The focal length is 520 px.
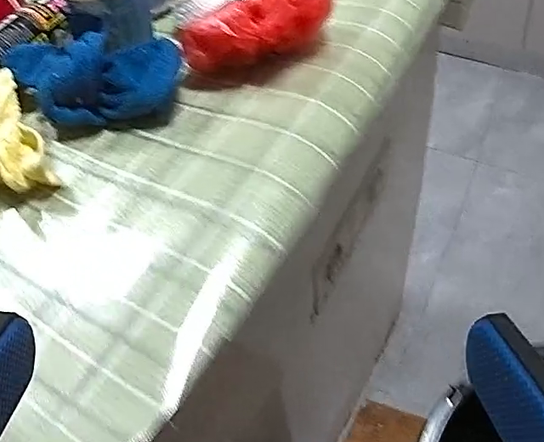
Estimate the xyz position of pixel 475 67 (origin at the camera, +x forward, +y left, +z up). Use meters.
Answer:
(1.762, -0.757, 0.549)

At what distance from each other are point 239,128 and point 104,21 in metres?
0.124

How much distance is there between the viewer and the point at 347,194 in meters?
0.445

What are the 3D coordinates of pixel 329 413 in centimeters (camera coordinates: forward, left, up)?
(77.5, -9.1, -30.2)

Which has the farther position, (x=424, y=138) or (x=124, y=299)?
(x=424, y=138)

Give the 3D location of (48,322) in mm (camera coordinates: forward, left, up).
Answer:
(231, 106, -51)

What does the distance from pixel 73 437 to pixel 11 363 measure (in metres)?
0.115

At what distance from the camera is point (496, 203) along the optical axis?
1.359 metres

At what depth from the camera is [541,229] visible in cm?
128.4

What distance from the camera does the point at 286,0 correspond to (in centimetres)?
31.3

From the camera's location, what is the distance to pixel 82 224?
0.892ft

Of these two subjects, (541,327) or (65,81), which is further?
(541,327)

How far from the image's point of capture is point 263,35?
31.9cm

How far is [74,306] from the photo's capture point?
0.779 feet

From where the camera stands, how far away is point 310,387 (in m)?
0.579

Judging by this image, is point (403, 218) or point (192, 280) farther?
point (403, 218)

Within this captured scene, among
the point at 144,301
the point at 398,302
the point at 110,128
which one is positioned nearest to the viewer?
the point at 144,301

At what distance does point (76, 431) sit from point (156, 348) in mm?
52

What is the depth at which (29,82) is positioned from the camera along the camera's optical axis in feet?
1.091

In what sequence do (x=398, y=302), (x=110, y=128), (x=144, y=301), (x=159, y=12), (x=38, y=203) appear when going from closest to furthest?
1. (x=144, y=301)
2. (x=38, y=203)
3. (x=110, y=128)
4. (x=159, y=12)
5. (x=398, y=302)

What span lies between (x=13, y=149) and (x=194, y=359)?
0.539ft

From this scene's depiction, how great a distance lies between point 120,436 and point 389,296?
2.522ft

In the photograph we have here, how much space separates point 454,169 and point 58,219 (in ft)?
4.437
